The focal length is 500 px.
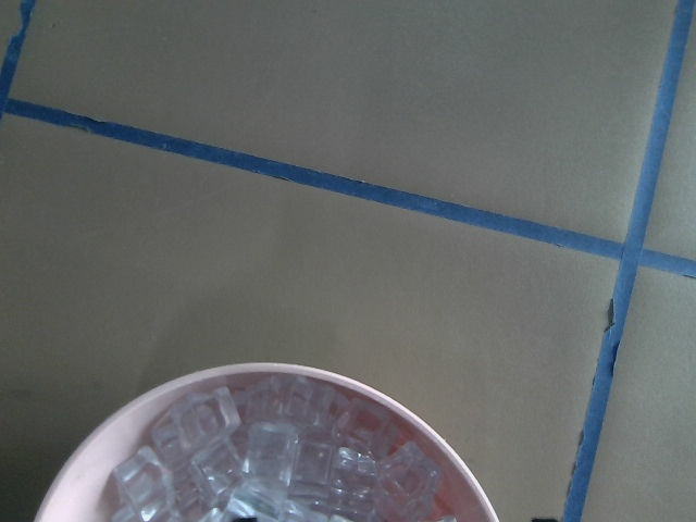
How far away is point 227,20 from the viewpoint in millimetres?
320

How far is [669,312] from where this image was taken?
29.4 centimetres

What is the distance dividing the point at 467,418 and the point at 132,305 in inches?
8.44

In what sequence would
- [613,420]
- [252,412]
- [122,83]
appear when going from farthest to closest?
[122,83] > [613,420] > [252,412]

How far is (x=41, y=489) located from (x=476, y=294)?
0.954ft

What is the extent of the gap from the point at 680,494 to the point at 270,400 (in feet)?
0.80

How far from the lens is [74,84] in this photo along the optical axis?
323 millimetres

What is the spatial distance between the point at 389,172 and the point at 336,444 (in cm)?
16.0

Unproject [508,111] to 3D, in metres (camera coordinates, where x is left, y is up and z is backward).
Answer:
(-0.097, 0.090, -0.306)

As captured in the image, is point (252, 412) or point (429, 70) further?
point (429, 70)

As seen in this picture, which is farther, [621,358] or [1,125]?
[1,125]

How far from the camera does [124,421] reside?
0.21 meters

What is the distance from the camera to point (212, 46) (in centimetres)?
31.9

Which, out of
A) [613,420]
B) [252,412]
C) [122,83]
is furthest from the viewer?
[122,83]

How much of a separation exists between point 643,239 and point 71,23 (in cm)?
38.3

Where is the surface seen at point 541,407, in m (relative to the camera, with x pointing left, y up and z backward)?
(-0.112, -0.087, -0.295)

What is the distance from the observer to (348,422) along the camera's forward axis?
0.820 feet

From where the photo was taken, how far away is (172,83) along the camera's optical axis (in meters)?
0.32

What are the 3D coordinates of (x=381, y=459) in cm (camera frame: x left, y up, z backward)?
(-1.6, -9.8, -24.7)

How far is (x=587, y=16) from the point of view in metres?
0.31

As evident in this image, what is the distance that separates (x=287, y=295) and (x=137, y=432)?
110 millimetres

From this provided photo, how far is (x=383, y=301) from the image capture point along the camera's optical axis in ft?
0.99
